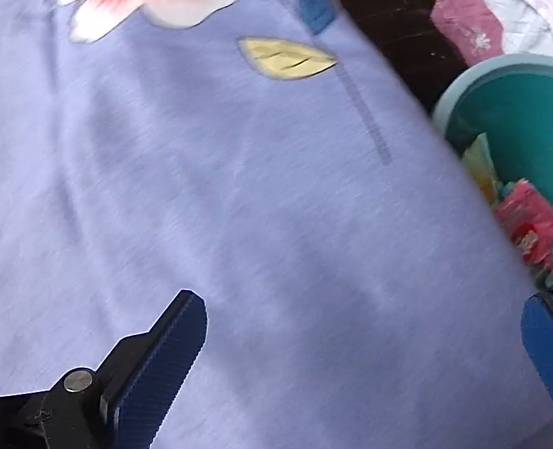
Which is nearer to the camera, would you say: the surface at (190, 294) or the surface at (338, 396)?
A. the surface at (190, 294) B. the surface at (338, 396)
A
Tell me how far into the scene the surface at (331, 448) sits, measured from the camera.
A. 2.8 in B. 5.8 in C. 12.0 in
B
which of the surface at (255, 395) and the surface at (545, 94) does the camera see from farther away
A. the surface at (545, 94) B. the surface at (255, 395)
A
Judging from the image, how far is the surface at (114, 103) from the surface at (331, 448)?
A. 3.8 in B. 7.7 in
B
